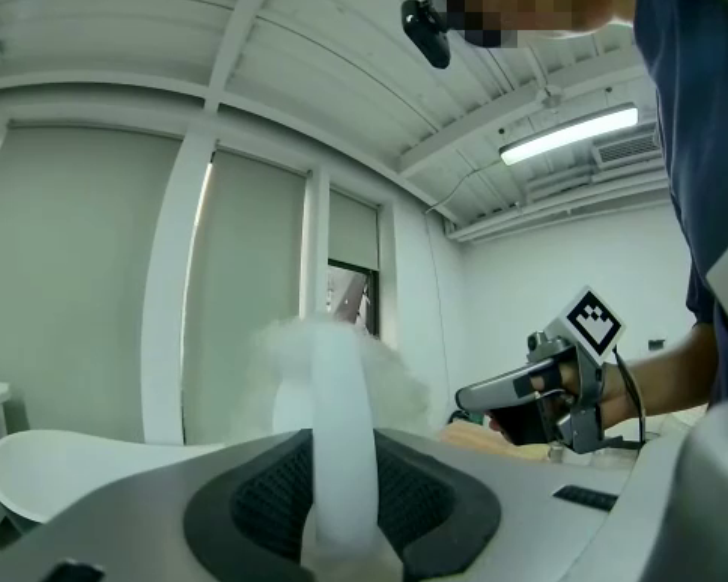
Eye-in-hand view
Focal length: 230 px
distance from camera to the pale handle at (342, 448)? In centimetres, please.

Roughly 7.4 cm.

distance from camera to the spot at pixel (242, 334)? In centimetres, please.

Roughly 127.0 cm.

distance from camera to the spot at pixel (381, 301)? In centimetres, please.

Roughly 212.7 cm.

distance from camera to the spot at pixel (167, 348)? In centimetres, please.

Roughly 84.3 cm.

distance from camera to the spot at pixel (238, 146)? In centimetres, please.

Roughly 136.7 cm.

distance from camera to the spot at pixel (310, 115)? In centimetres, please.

Roughly 144.1 cm.

